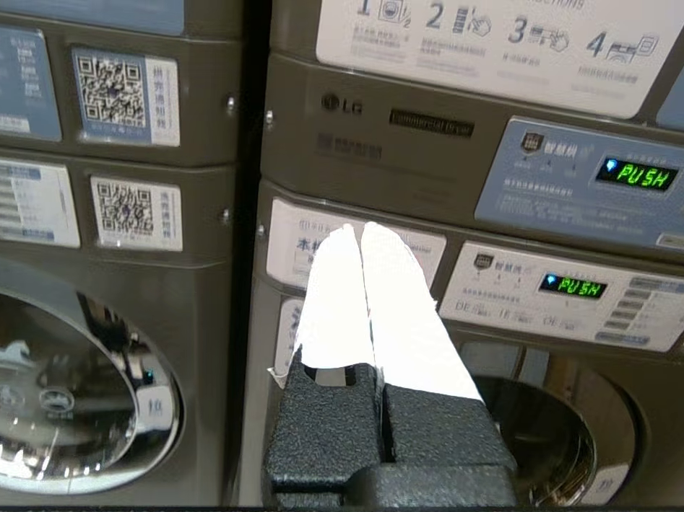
(1) Looking at this photo, what's the depth of the surface at column 299, row 65?
Solution: 43.1 cm
(2) Is the surface at column 575, row 368 in front of the surface at column 68, row 484, as seen from the camera? Return a boolean.
Solution: True
(3) Give me the range from the camera to the surface at column 666, row 174.
Solution: 45.2 cm
(4) Give me the depth of the surface at column 616, row 352.
Solution: 59.1 cm
(5) What is the distance between the surface at column 524, row 371 and the surface at column 575, row 368, measured point to point?
Solution: 6.2 cm
